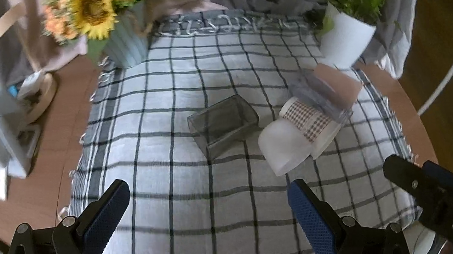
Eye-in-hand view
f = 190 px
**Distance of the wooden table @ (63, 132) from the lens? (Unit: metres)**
0.343 m

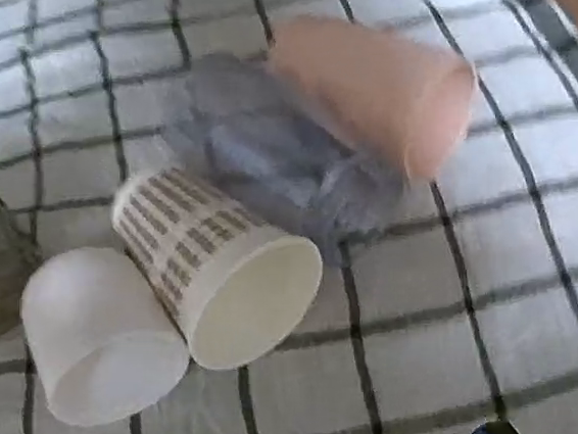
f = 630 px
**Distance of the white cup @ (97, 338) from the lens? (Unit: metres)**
0.252 m

